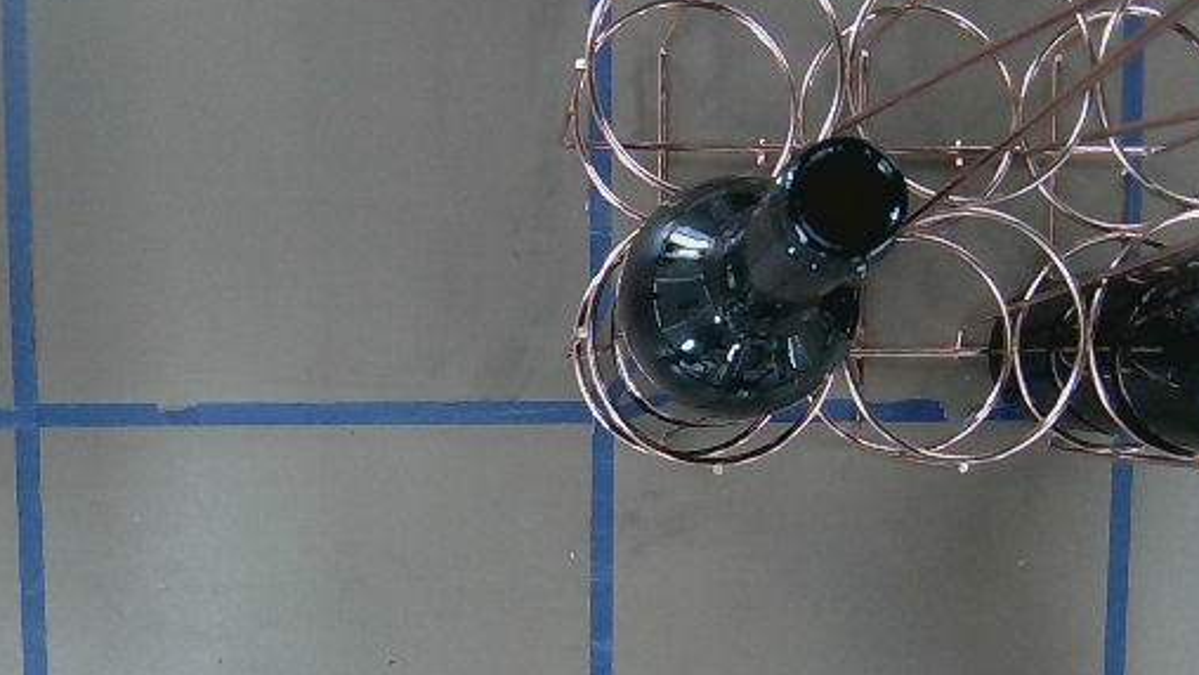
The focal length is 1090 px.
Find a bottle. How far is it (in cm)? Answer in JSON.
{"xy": [739, 279], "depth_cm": 28.2}
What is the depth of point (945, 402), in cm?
48.4
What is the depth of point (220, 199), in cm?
45.6
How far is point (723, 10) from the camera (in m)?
0.438
